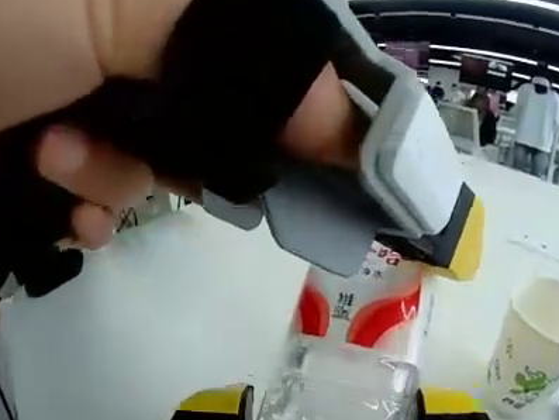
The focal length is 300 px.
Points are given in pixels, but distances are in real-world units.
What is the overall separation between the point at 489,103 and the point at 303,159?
2950mm

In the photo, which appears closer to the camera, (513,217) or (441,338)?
(441,338)

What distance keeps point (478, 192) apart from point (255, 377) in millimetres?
555

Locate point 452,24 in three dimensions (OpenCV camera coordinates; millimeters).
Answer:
(2892, -3593, 3999)

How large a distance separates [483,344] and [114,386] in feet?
0.980

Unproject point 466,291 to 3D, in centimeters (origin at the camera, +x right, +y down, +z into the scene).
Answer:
(18.5, 7.6, 24.5)

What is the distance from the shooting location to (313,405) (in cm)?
7.6

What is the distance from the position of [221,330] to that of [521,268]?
344 mm

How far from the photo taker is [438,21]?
13.559ft

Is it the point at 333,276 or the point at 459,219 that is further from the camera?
the point at 333,276

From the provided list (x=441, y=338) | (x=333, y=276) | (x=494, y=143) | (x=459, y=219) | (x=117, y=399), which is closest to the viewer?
(x=459, y=219)

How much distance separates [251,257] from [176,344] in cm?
14.0

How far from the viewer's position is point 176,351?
20.8cm

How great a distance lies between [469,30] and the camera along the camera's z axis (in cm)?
385.8

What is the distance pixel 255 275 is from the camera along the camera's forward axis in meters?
0.298

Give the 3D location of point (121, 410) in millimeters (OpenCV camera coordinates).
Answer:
(-121, 133, 154)

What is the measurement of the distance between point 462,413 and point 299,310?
67mm

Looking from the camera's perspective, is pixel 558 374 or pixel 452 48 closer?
pixel 558 374

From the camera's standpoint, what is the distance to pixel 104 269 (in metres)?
0.328

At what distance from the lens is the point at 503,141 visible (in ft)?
7.197

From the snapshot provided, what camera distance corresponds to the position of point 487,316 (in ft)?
0.682

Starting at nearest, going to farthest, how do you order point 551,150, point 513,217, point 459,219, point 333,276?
point 459,219
point 333,276
point 513,217
point 551,150

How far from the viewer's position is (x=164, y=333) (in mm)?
228
